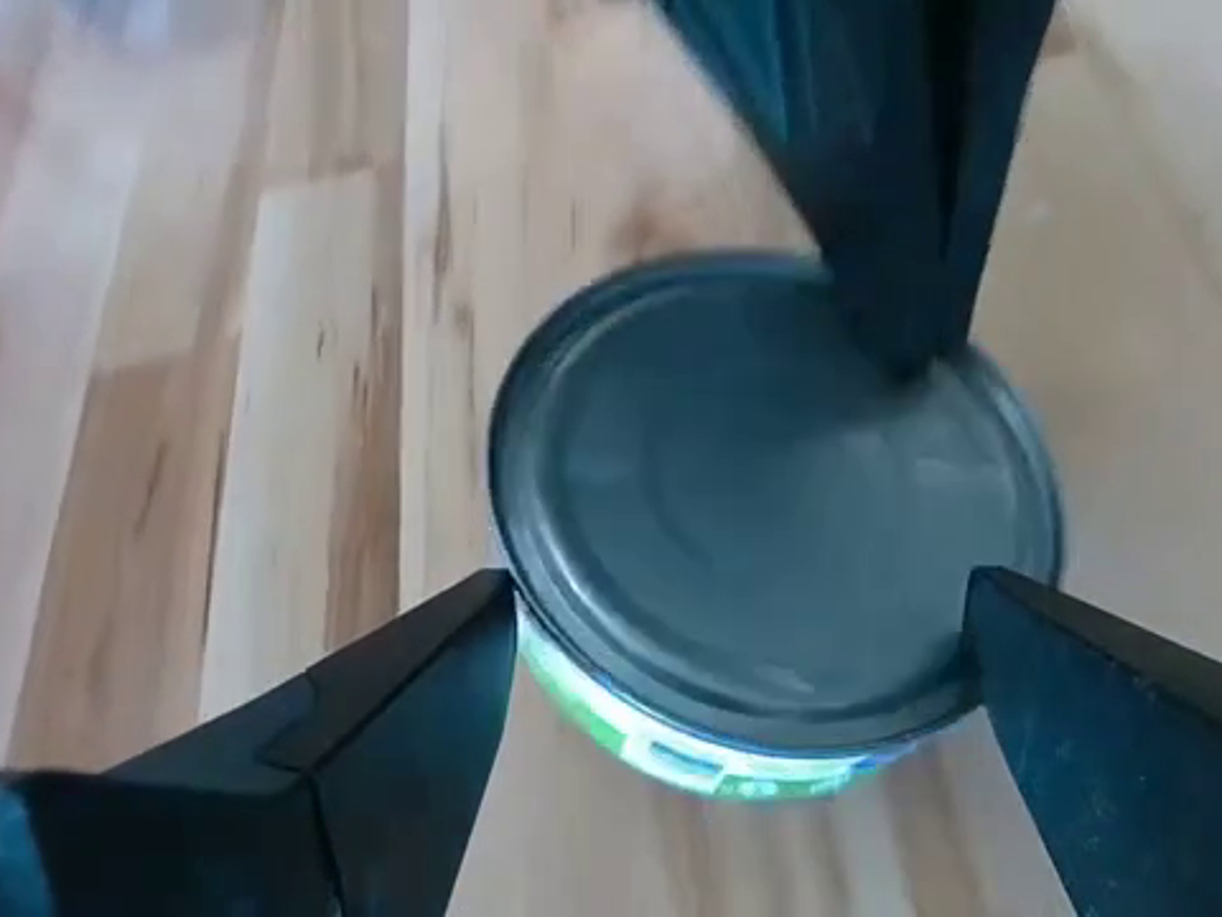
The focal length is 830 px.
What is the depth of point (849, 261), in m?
0.125
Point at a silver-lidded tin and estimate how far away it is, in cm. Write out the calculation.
Position in the image: (754, 500)
Endpoints: (499, 393), (959, 641)
Apparent size = sqrt((959 - 499)**2 + (641 - 393)**2) = 523 px
Physical size ~ 7.4 cm
Distance from the camera = focal length * physical size / apparent size = 830 * 7.4 / 523 = 11.7 cm
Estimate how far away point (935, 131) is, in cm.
11.4
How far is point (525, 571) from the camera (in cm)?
11.4
